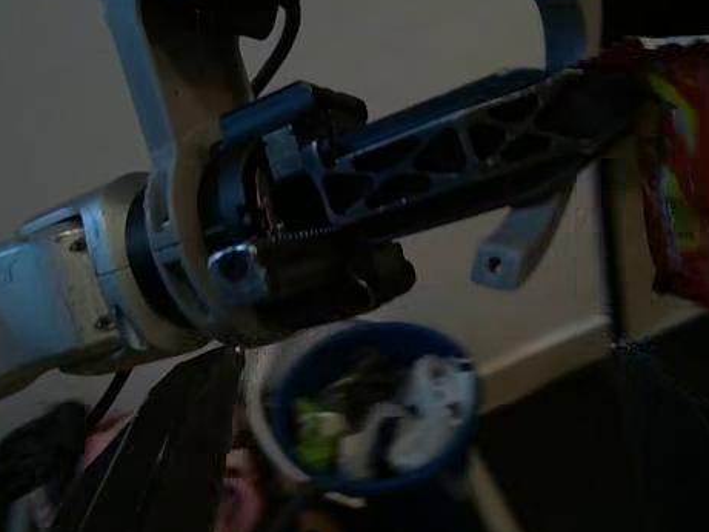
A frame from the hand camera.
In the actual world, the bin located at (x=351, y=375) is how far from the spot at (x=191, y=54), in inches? Roughly 30.1 in.
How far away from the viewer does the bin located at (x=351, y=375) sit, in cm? About 89.3 cm.
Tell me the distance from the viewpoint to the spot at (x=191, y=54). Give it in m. Estimated at 0.161 m.
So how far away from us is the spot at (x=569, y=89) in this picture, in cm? That's 12.0 cm.
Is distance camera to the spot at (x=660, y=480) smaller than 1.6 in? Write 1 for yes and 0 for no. 0
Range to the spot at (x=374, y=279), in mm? Depth: 158 mm.
